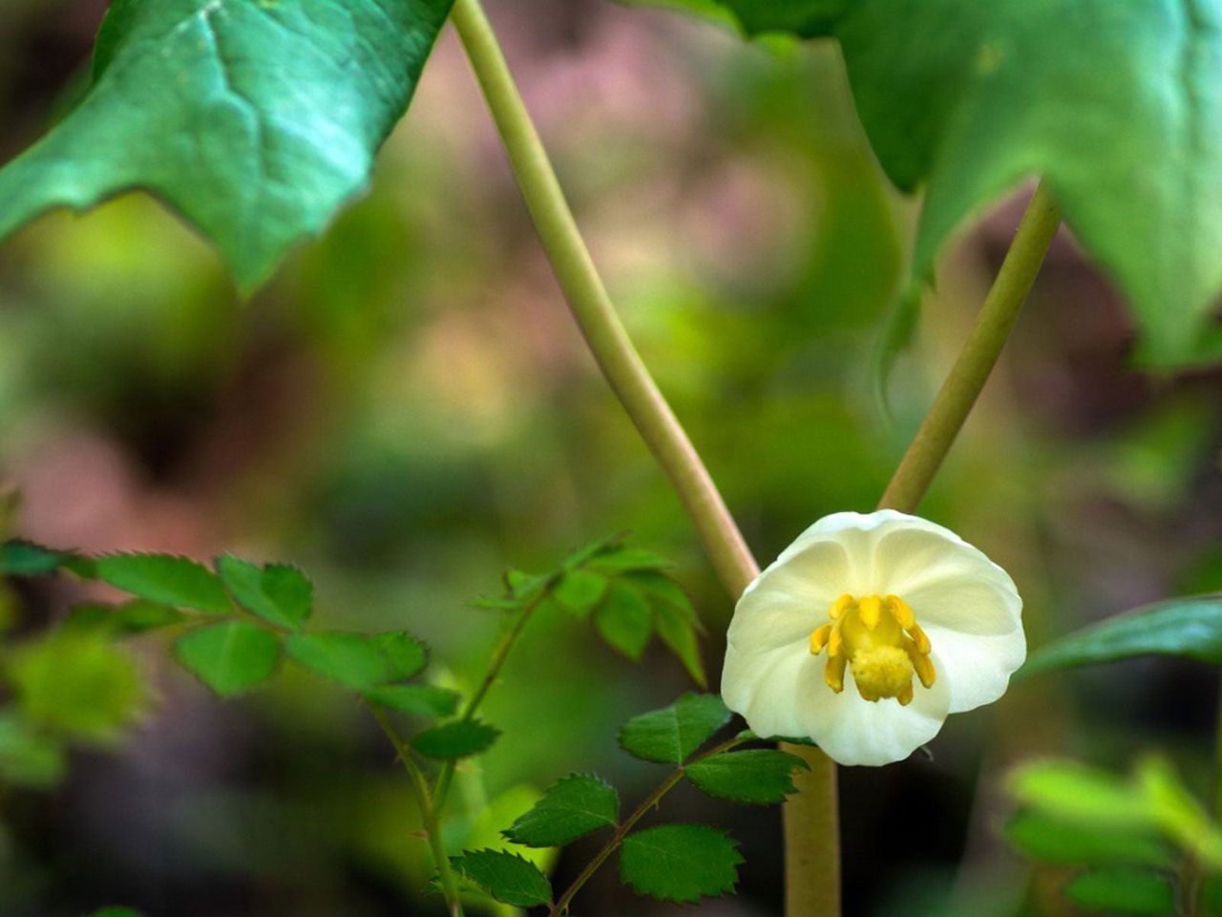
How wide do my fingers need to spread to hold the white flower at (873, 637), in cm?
4.5 cm.

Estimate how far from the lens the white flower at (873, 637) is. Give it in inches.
10.9 in.

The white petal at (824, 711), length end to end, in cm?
3.2 cm.

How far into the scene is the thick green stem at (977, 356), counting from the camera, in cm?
26.6 cm.

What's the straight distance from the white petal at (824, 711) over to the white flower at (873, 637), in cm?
1.3 cm.

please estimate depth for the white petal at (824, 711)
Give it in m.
0.277 m.

